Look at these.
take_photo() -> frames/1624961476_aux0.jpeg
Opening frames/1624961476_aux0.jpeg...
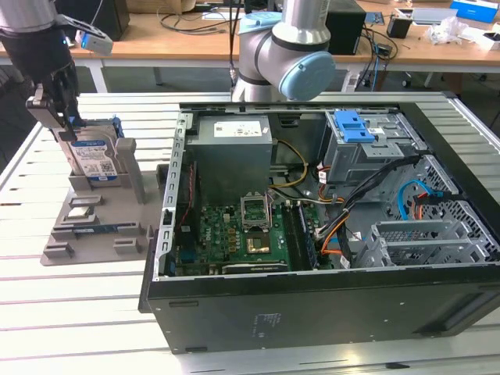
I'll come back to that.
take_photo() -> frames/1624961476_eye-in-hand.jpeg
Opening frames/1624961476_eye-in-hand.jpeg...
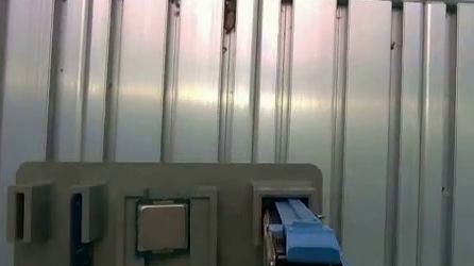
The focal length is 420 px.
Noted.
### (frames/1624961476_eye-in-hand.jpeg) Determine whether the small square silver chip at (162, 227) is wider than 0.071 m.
nope

